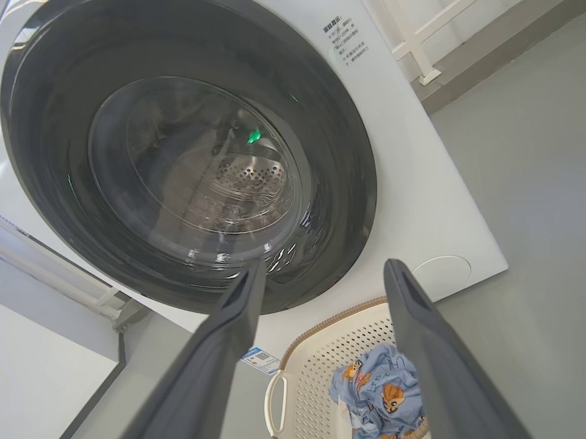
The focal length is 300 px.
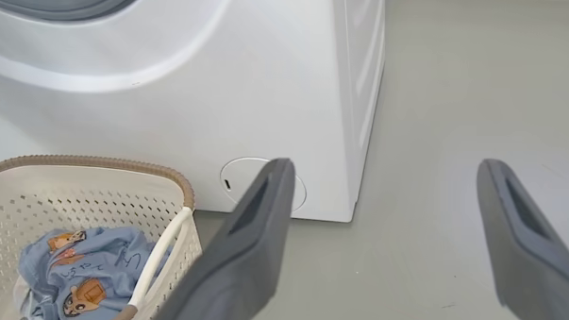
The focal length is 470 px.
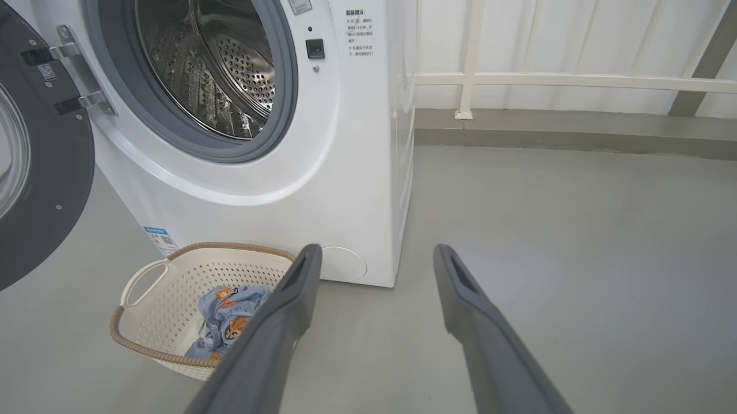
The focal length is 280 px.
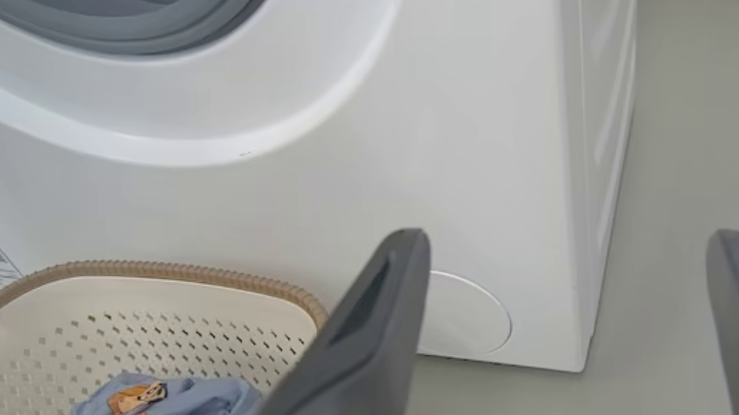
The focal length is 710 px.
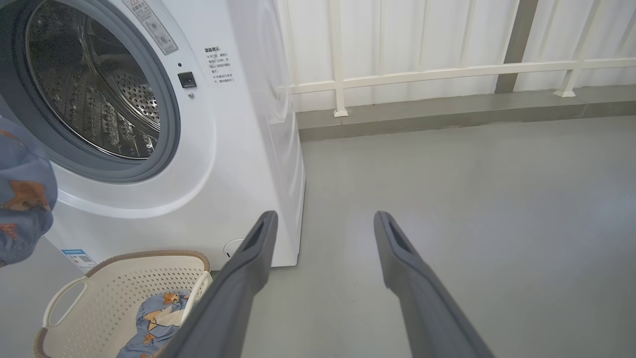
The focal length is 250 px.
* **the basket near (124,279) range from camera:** 53.2 centimetres
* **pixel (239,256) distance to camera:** 7.3 centimetres
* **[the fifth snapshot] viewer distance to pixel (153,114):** 60.5 centimetres
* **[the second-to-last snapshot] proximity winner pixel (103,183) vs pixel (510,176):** pixel (510,176)
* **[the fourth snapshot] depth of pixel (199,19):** 43.9 centimetres
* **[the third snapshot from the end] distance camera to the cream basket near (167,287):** 51.8 centimetres
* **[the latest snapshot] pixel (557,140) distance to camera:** 90.9 centimetres
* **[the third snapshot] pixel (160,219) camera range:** 58.6 centimetres
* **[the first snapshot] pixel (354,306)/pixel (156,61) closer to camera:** pixel (156,61)
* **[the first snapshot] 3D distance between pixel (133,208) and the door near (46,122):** 15.8 centimetres
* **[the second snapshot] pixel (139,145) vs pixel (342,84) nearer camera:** pixel (342,84)
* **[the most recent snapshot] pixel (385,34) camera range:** 103.2 centimetres
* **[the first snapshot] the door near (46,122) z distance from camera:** 35.1 centimetres
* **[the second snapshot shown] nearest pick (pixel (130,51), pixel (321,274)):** pixel (130,51)
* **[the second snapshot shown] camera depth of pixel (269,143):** 52.2 centimetres
